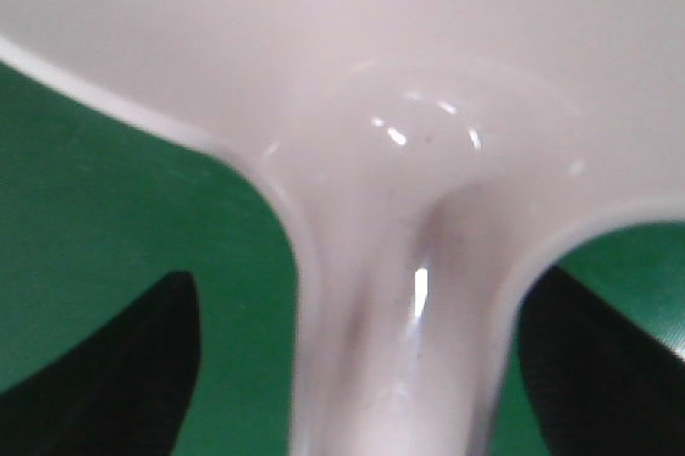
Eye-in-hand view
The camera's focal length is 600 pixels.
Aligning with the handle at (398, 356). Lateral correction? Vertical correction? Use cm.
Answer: right by 0.7 centimeters, down by 0.2 centimeters
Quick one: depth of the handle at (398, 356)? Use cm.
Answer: around 11.0 centimeters
